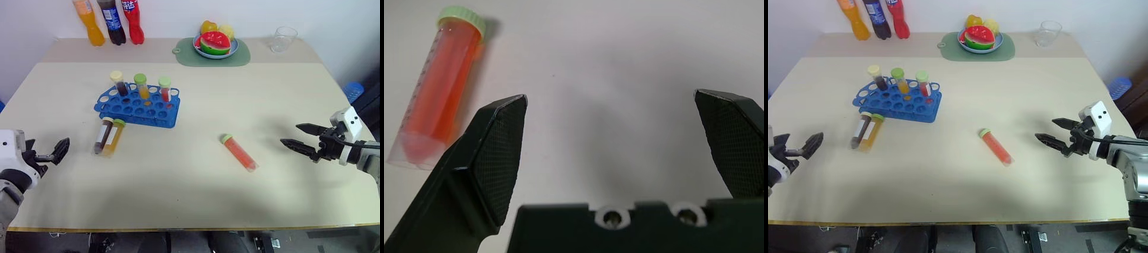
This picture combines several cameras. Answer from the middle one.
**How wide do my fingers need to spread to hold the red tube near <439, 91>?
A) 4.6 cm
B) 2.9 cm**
B) 2.9 cm

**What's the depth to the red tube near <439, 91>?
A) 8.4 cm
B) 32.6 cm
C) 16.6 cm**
C) 16.6 cm

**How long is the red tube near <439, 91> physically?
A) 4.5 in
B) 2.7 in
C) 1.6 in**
A) 4.5 in

